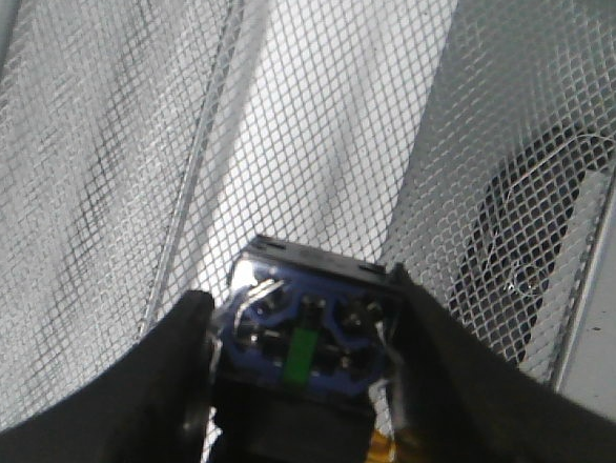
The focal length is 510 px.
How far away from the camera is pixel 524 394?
0.08 metres

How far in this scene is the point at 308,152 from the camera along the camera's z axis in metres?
0.26

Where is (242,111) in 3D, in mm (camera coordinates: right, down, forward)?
(-34, -62, 262)

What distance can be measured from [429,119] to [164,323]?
0.20m

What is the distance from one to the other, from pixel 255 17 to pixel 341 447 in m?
0.22

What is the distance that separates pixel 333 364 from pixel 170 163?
0.19m

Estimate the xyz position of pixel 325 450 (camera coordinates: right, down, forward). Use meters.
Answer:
(0.003, 0.041, 0.101)

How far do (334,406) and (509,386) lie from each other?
35 millimetres

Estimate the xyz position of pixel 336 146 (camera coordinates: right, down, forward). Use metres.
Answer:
(0.015, -0.043, 0.262)

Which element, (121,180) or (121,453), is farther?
(121,180)

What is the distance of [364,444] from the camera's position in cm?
10.1

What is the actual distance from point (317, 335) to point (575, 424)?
0.05 meters

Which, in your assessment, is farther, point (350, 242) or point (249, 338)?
point (350, 242)

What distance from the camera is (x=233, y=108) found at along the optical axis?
0.861 ft

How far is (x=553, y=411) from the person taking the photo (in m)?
0.07

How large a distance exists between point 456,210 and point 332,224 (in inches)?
2.46

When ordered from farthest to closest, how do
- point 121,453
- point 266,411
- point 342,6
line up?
point 342,6 > point 266,411 > point 121,453

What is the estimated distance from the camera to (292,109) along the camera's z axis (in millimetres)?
261

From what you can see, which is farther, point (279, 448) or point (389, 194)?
point (389, 194)

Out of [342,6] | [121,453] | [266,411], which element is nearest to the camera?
[121,453]

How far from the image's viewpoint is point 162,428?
0.08 m

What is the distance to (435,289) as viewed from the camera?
260mm

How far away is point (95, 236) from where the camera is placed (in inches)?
10.59
